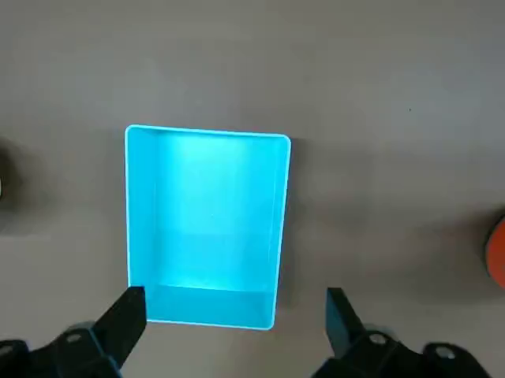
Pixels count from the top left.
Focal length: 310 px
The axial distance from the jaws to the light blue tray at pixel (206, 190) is 40.7 centimetres.
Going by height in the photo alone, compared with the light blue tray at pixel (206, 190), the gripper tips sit lower.
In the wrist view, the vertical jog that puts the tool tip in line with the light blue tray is 0.3 centimetres up.
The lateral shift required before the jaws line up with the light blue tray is 8.5 centimetres to the left.
